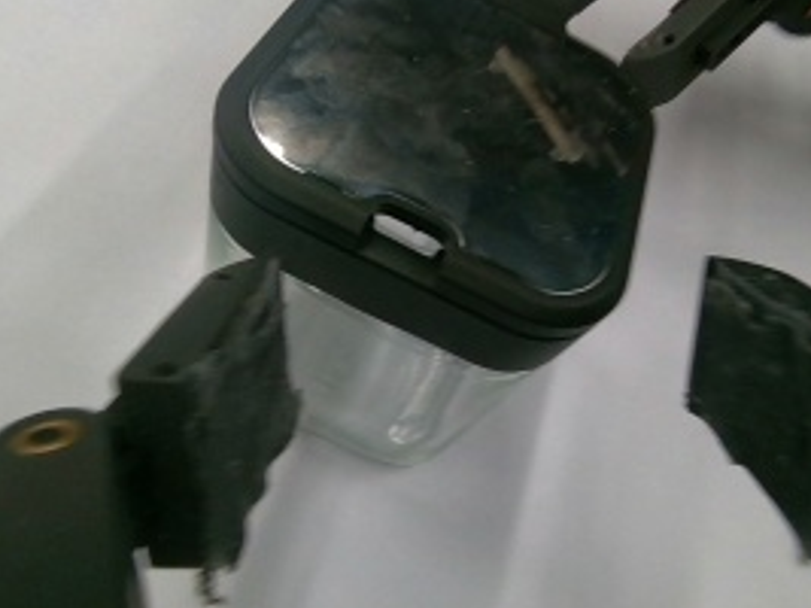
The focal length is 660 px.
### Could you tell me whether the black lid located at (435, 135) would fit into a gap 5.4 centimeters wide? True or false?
False

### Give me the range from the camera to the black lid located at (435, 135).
11.2 centimeters

